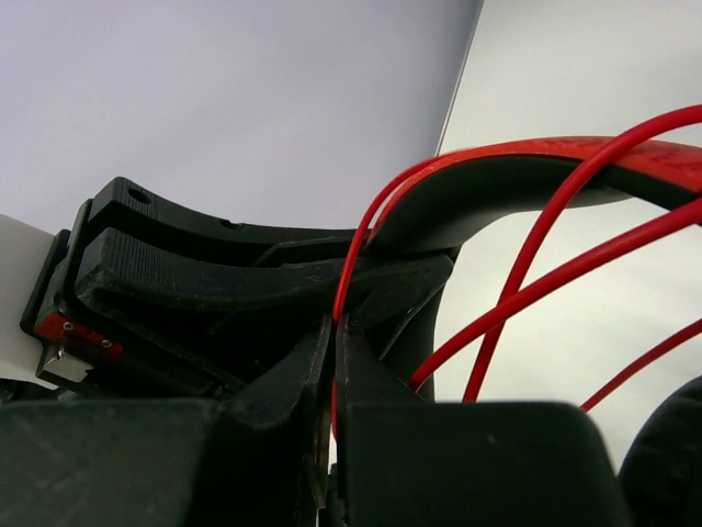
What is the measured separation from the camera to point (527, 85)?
48.0cm

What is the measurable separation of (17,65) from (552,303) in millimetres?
647

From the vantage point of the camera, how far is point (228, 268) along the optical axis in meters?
0.124

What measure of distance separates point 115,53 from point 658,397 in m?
0.661

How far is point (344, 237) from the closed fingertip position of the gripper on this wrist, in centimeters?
3.0

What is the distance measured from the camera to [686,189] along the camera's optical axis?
70mm

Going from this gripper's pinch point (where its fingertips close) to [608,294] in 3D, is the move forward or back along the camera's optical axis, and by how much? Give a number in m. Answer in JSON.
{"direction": "forward", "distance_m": 0.197}

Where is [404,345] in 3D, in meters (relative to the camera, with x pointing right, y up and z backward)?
(0.020, -0.031, -0.173)

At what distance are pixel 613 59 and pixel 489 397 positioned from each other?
1.112ft

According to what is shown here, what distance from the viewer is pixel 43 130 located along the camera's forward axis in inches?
20.83

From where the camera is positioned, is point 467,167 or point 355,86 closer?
point 467,167

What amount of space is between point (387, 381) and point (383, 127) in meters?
0.612

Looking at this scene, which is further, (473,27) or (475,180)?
(473,27)

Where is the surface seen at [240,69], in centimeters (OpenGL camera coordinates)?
(-15.0, 26.3, -57.6)

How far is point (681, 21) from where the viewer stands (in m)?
0.330

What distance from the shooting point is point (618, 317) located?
33.5cm

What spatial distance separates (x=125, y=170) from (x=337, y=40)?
338mm

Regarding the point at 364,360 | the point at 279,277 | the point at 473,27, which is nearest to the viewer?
the point at 364,360

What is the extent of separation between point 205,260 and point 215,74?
520mm

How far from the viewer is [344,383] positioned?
0.086 meters

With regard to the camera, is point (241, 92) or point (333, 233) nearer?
point (333, 233)

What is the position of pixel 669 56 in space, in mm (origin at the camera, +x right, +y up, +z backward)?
(246, 163, -334)

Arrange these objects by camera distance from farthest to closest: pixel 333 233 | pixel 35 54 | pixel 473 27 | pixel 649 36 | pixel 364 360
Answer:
pixel 473 27
pixel 35 54
pixel 649 36
pixel 333 233
pixel 364 360

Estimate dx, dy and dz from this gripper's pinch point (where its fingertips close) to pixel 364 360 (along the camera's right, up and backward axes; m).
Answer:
(0.008, -0.002, 0.049)

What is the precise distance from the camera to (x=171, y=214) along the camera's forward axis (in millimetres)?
133

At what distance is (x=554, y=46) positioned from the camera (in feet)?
1.479

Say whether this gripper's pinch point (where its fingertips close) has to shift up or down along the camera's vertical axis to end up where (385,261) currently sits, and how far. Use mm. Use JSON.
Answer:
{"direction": "up", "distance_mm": 21}
